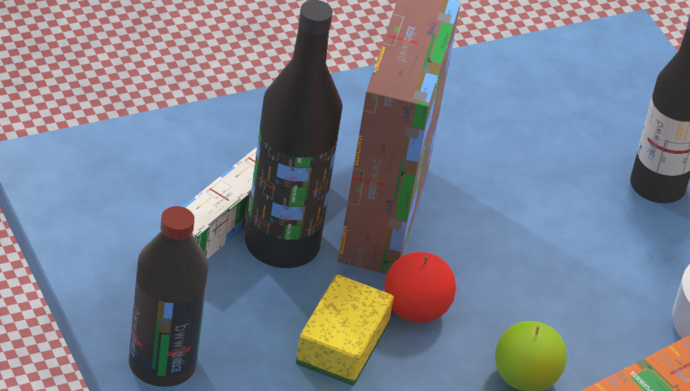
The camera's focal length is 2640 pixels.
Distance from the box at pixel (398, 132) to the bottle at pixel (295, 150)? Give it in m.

Best guess: 0.10 m.

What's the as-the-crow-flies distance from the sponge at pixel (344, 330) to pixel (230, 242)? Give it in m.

Roughly 0.19 m.

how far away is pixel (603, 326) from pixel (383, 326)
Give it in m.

My estimate is 0.23 m.

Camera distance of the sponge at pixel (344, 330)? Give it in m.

The camera is 2.51 m from the sponge at pixel (344, 330).

